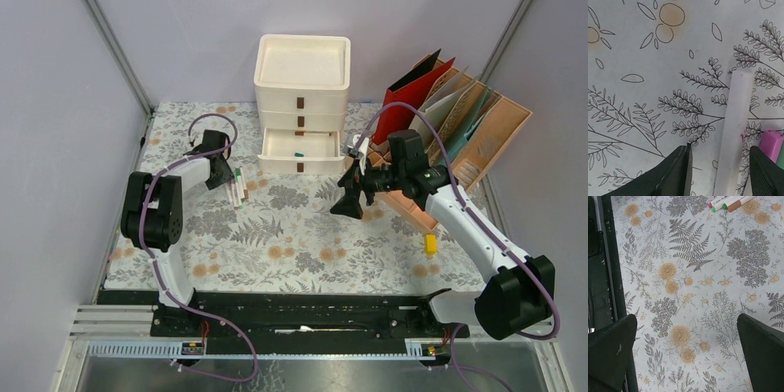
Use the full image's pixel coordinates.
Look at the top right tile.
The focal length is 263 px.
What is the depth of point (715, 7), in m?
0.134
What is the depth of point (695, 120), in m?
0.149
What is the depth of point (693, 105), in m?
0.147
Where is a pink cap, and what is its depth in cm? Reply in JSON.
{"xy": [770, 144], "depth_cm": 15.0}
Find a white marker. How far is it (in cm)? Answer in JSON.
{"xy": [735, 125], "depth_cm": 14.4}
